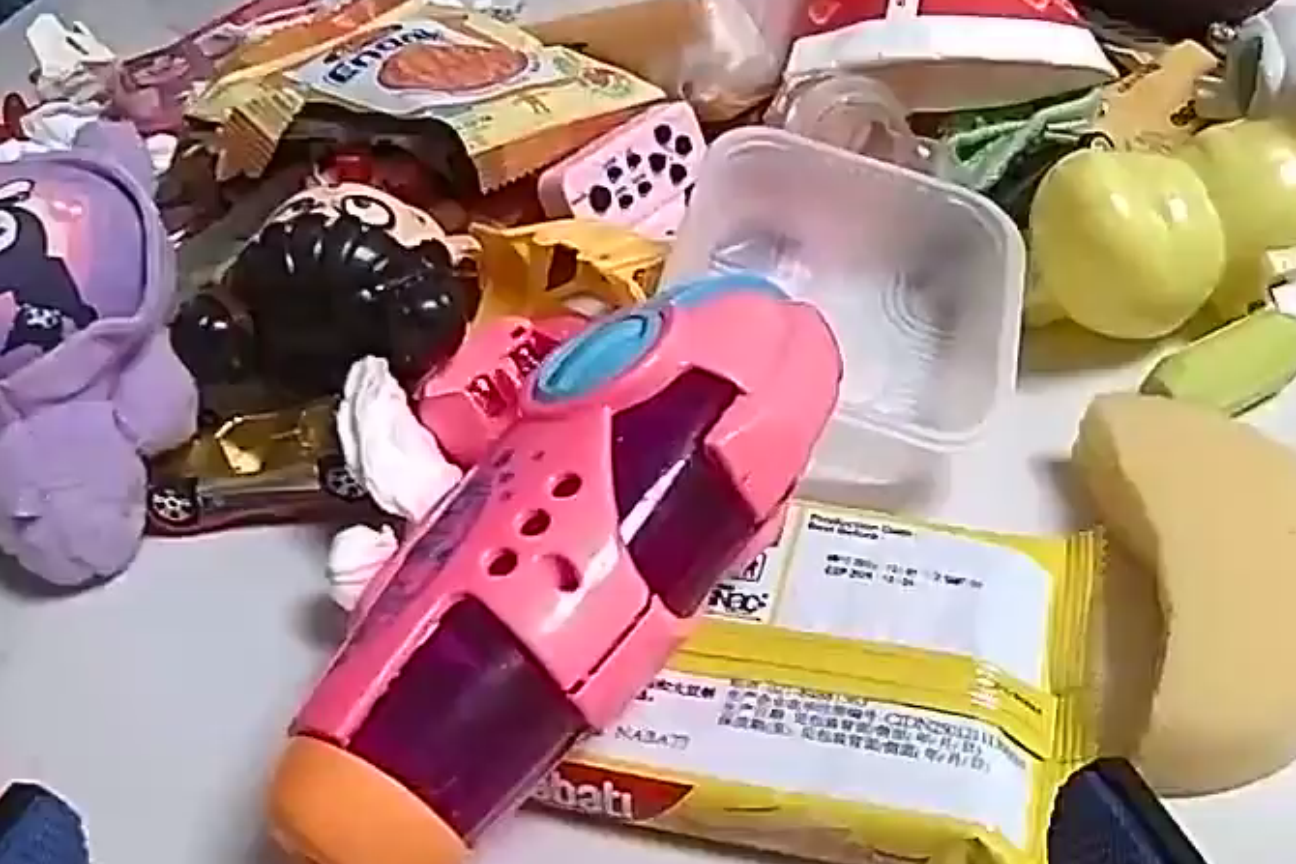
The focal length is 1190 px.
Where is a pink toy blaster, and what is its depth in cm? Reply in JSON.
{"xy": [573, 547], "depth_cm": 16.3}
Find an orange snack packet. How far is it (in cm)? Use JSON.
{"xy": [416, 72], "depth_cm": 28.9}
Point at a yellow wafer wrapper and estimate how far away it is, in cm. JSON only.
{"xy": [861, 700], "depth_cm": 18.3}
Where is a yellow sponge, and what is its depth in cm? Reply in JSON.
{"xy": [1229, 584], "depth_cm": 18.8}
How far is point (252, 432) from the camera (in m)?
0.259
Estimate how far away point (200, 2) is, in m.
0.603
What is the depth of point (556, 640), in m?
0.159
